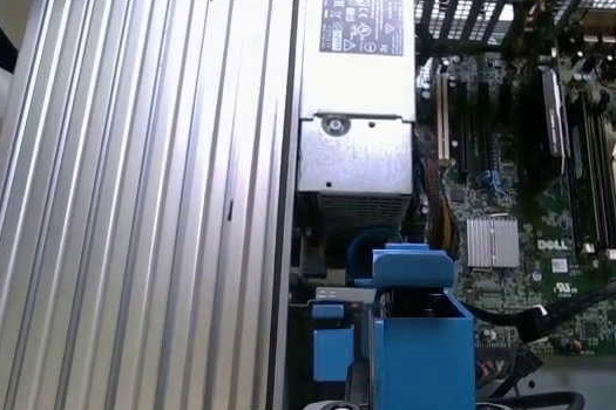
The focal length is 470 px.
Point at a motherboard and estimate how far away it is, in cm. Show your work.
Pixel: (570, 206)
Opposite edges: (588, 354), (591, 74)
Size in the image = sqrt((591 - 588)^2 + (354 - 74)^2) = 280 px
Physical size ≈ 25.5 cm
Depth = focal length * physical size / size in the image = 470 * 25.5 / 280 = 42.8 cm
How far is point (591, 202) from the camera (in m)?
0.381
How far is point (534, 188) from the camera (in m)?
0.375
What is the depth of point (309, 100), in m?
0.260
